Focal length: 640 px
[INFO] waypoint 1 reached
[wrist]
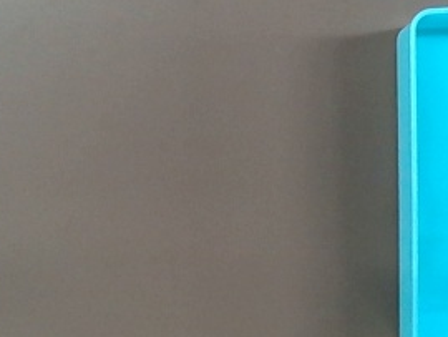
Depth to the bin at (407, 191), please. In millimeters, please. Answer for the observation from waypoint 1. roughly 533 millimetres
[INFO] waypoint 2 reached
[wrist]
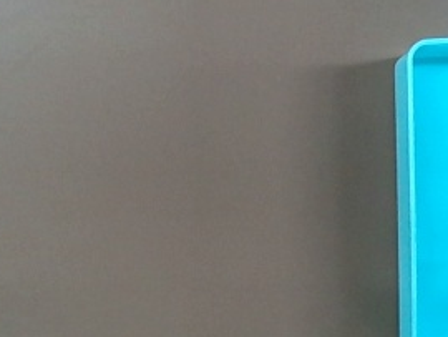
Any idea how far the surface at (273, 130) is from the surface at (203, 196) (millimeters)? roughly 89 millimetres
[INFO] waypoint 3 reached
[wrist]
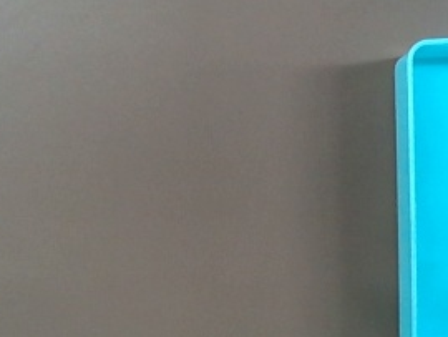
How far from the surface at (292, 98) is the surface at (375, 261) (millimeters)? roughly 169 millimetres
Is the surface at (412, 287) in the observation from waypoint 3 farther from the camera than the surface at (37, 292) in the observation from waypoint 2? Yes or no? no
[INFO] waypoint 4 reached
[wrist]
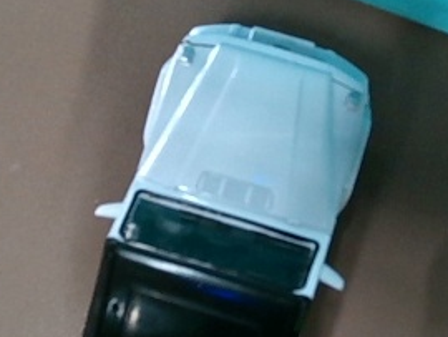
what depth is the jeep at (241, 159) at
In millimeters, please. roughly 144 millimetres
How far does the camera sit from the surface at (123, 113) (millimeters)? roughly 179 millimetres
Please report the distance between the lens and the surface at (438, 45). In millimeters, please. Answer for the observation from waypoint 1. roughly 552 millimetres
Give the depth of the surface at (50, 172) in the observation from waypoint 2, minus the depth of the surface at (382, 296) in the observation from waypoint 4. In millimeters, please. 429 millimetres
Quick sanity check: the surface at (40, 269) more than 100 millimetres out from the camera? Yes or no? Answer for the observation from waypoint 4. yes
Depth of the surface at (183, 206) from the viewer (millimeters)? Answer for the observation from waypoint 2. roughly 598 millimetres
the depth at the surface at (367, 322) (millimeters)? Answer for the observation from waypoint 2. roughly 602 millimetres
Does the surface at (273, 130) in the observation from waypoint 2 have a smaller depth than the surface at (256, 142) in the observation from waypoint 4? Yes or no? no
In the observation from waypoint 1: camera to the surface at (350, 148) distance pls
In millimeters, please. roughly 575 millimetres
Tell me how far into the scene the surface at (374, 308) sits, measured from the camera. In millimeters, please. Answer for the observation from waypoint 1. roughly 600 millimetres
